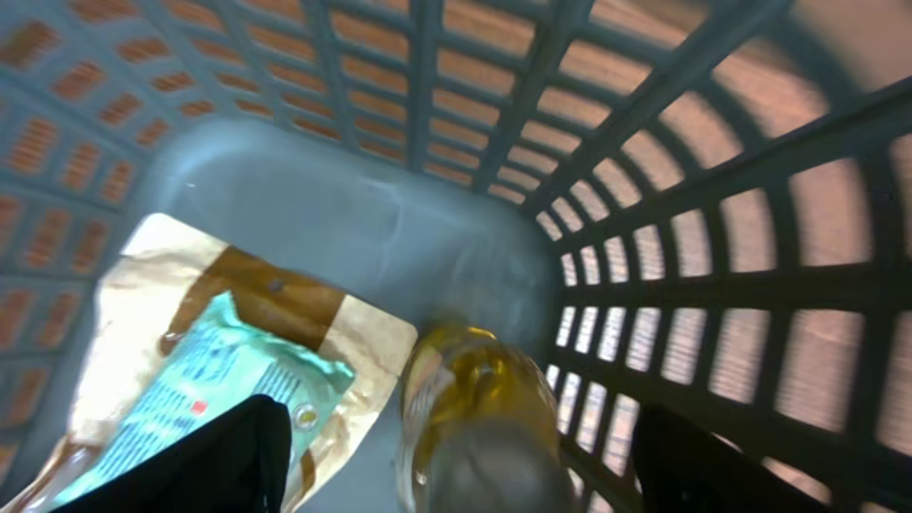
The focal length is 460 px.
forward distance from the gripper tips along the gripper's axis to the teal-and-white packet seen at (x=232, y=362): 9.8 cm
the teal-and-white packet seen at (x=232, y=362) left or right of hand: left
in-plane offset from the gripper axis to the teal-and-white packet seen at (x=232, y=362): left 10.3 cm; down 6.5 cm
